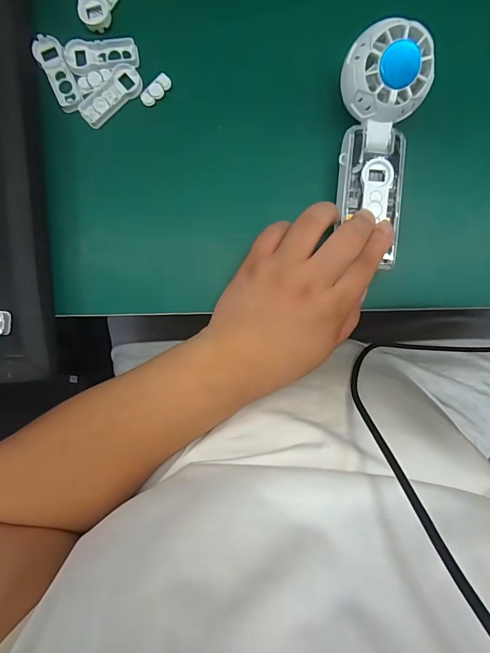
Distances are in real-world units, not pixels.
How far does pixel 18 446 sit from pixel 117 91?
285mm

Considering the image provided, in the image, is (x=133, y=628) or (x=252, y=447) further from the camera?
(x=252, y=447)

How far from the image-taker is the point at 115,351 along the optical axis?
0.498 metres

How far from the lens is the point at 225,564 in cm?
17.9

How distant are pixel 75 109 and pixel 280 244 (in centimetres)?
20.1

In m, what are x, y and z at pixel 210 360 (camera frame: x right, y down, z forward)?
(-0.026, 0.025, 0.263)

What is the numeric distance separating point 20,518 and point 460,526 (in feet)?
0.934

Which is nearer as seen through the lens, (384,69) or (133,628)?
(133,628)

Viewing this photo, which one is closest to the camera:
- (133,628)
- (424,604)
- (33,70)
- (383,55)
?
(133,628)

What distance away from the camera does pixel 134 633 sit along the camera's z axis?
15.4cm

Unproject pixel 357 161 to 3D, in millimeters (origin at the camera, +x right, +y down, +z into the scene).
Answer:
(87, -128, 276)

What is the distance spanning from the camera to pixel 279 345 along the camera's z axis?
253mm

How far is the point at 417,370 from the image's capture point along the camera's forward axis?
458 millimetres

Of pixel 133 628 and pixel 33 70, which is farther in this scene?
pixel 33 70

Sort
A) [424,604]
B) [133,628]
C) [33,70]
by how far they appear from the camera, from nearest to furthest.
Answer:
[133,628] → [424,604] → [33,70]

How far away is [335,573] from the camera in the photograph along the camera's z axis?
18.6 cm

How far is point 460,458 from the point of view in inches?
11.13

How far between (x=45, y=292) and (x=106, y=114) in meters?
0.152

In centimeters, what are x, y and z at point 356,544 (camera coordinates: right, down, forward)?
(6.3, 12.3, 20.1)

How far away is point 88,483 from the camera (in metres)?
0.256

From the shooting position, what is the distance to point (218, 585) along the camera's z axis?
0.170m

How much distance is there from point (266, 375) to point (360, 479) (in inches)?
3.66

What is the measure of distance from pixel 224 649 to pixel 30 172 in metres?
0.317
